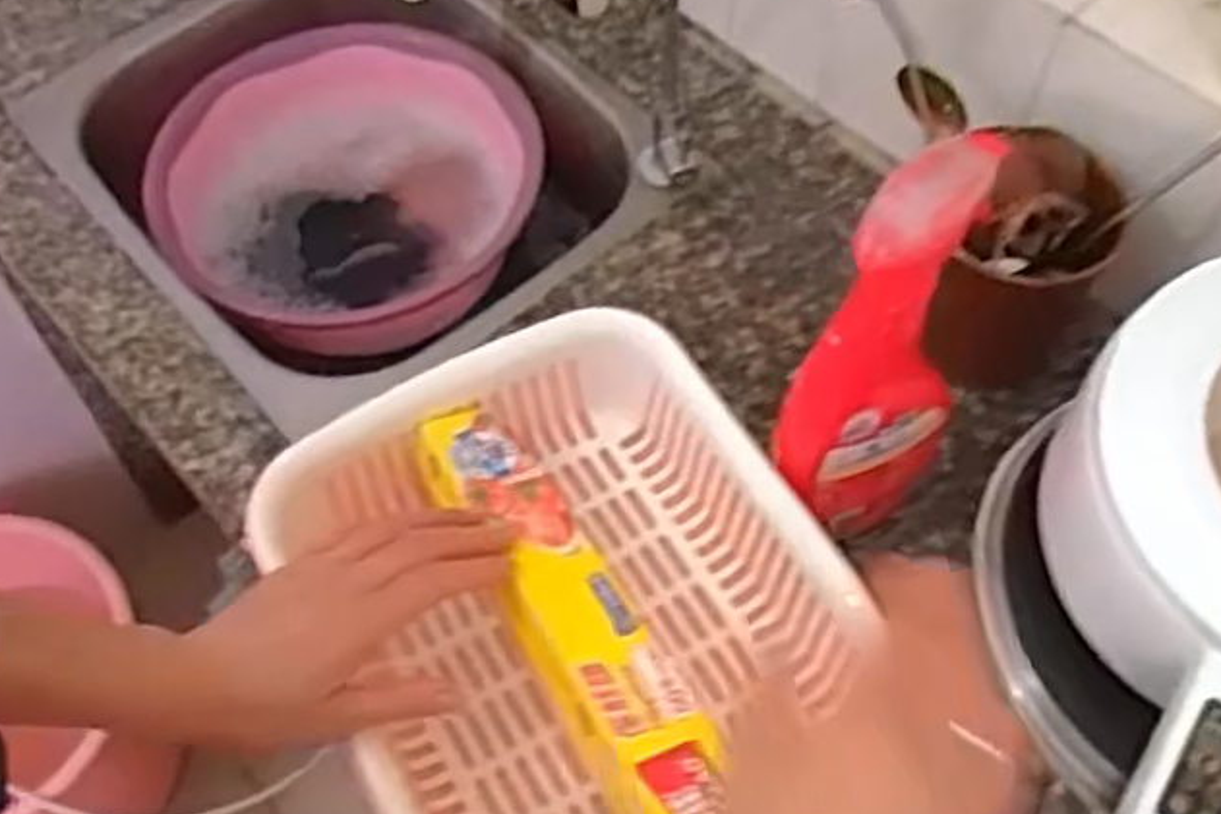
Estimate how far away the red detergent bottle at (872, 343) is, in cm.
63.2
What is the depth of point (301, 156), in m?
1.00
